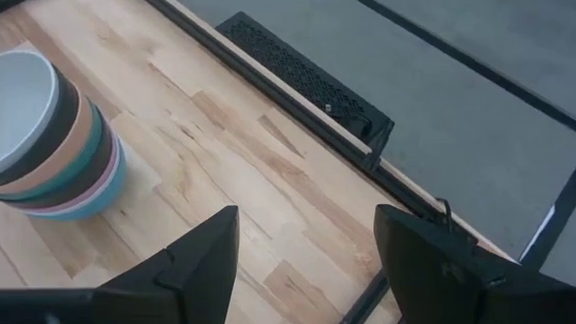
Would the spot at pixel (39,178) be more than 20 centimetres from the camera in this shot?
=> yes
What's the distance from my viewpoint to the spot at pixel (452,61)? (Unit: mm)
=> roughly 1851 millimetres
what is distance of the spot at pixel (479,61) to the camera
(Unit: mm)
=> roughly 1859 millimetres
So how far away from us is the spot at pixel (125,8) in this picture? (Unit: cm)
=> roughly 67 centimetres
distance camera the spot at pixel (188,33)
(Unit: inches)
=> roughly 25 inches
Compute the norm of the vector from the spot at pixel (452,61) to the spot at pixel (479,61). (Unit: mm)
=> roughly 150 millimetres
